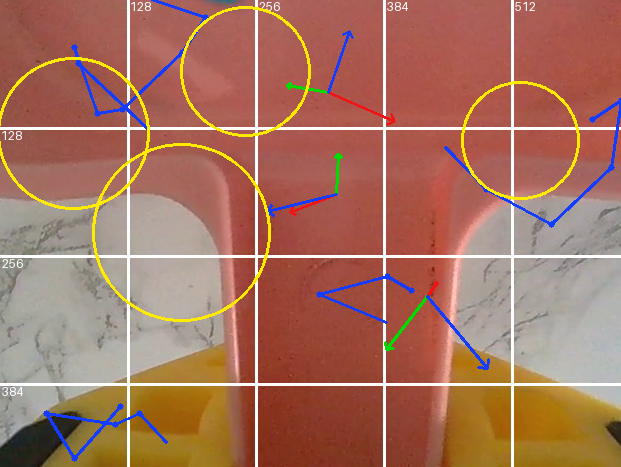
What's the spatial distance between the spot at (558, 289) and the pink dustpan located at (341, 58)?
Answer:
82 millimetres.
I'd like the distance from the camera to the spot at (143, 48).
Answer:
91 millimetres.
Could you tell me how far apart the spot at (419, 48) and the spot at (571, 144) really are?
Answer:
30 millimetres.
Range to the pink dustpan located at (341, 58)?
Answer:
88 millimetres.
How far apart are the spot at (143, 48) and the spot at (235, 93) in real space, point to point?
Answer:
18 millimetres.
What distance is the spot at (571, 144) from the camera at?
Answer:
75 millimetres.
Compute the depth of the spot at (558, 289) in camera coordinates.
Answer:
127 millimetres.
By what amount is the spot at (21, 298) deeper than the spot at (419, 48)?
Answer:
53 millimetres.
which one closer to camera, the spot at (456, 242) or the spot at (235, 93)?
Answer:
The spot at (456, 242).
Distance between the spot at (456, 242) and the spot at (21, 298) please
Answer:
126 millimetres.
